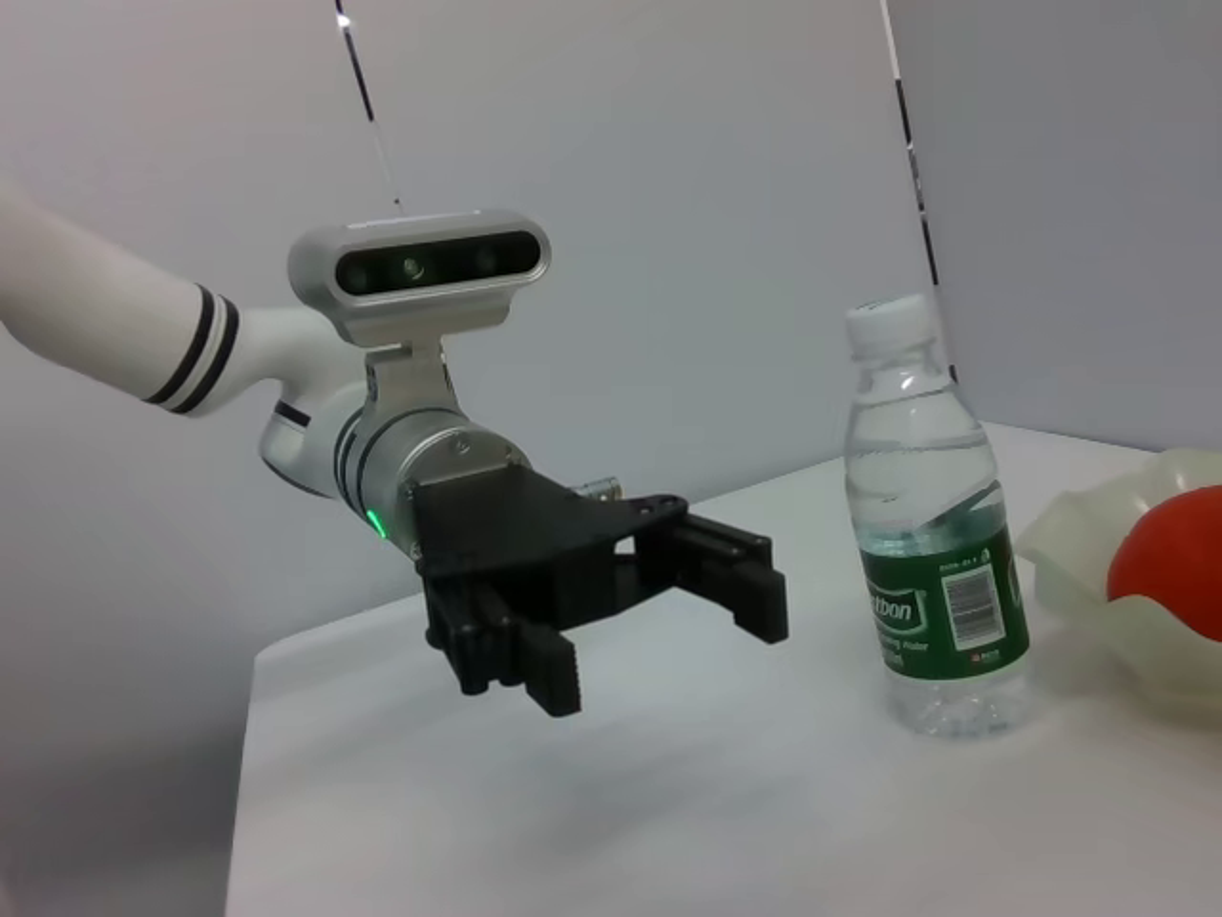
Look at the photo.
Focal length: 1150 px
(1) What is the true length of the bottle, not its size in pixels? [m] Tell me briefly.
Solution: 0.177 m or so.
(2) Exceeds 0.03 m in width: the bottle? True or false?
Solution: True.
(3) What depth would a depth sensor at the camera report for the bottle? [m] Tell me briefly.
Solution: Roughly 0.452 m from the viewpoint.
